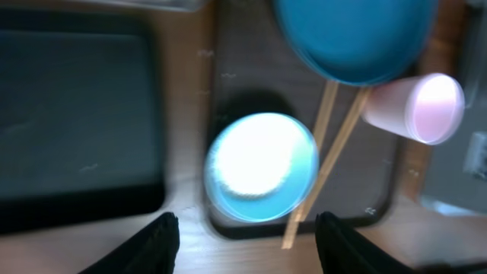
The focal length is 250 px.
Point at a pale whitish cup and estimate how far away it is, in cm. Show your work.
Pixel: (415, 106)
Endpoints: (404, 136), (425, 75)
Apparent span = sqrt((425 - 404)**2 + (136 - 75)**2) = 65 px
Real span ~ 7.0 cm
Depth = focal length * real span / apparent span = 250 * 7.0 / 65 = 26.9 cm
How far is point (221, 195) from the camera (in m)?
0.271
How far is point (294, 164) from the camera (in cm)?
30.3
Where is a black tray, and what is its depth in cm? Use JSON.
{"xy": [81, 140], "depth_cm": 25.1}
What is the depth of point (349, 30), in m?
0.315
